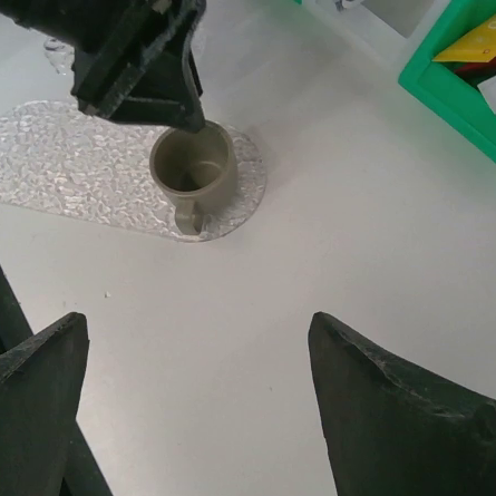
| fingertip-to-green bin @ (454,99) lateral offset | right 190 mm |
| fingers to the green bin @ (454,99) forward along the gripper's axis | 241 mm |
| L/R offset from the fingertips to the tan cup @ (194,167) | left 5 mm |
